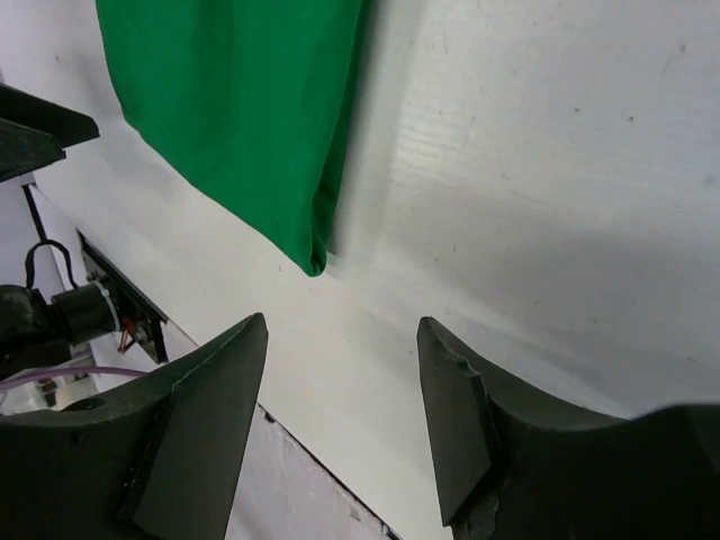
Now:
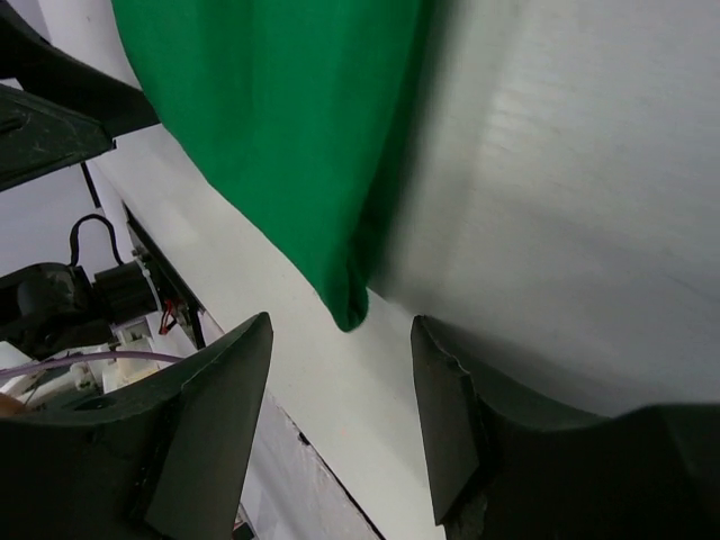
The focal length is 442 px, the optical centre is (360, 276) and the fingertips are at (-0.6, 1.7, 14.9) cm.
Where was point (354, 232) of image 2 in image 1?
[315, 195]
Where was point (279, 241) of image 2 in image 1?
[254, 221]
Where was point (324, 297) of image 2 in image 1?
[294, 253]
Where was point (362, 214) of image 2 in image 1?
[321, 182]
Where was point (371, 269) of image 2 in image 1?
[327, 233]
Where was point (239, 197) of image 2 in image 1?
[217, 191]
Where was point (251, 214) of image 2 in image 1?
[228, 203]
